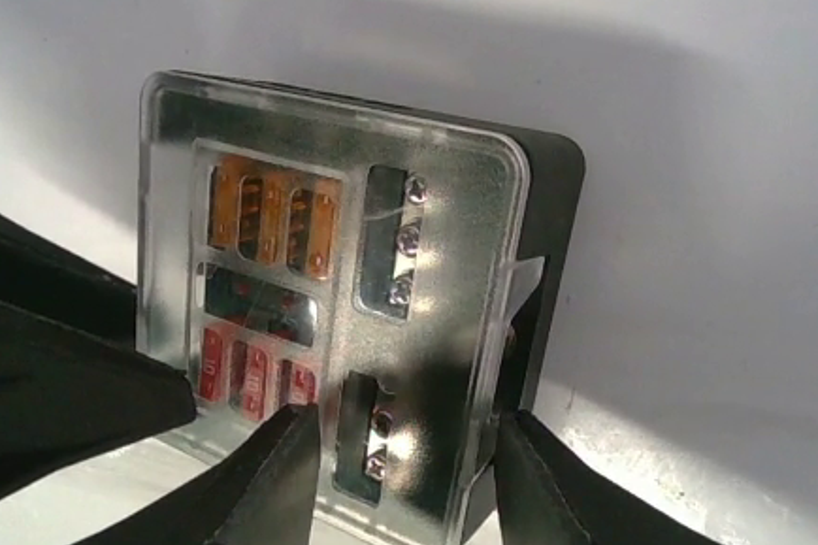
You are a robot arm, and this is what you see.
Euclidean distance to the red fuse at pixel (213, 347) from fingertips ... 43 mm
